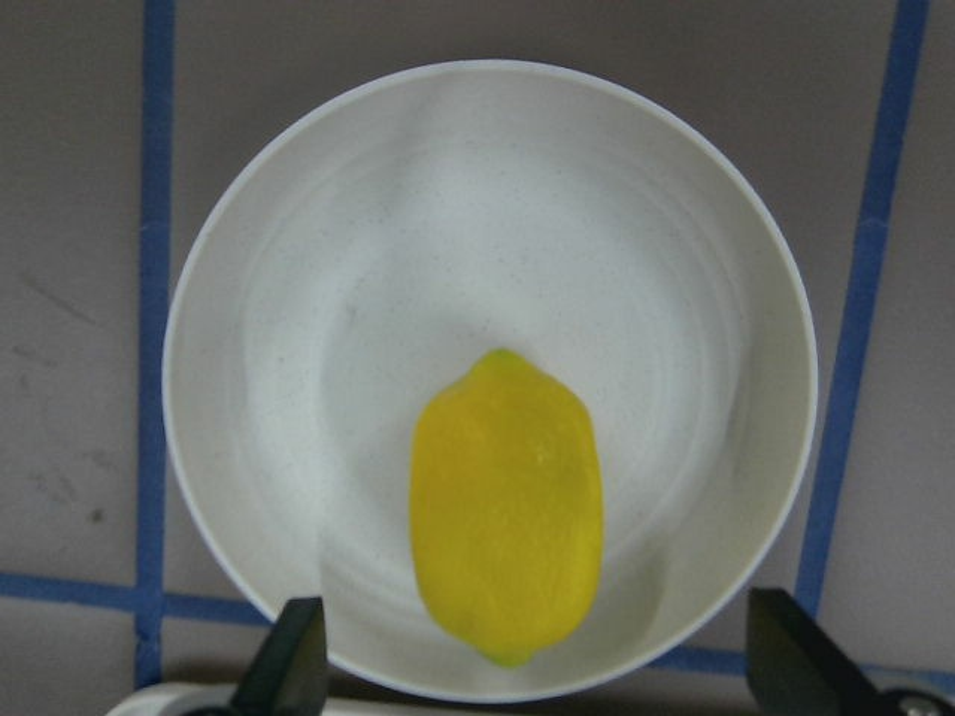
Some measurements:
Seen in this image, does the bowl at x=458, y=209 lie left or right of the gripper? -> left
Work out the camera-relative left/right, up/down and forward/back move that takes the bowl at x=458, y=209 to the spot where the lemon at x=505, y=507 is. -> 13 mm to the right, 86 mm down, 42 mm back
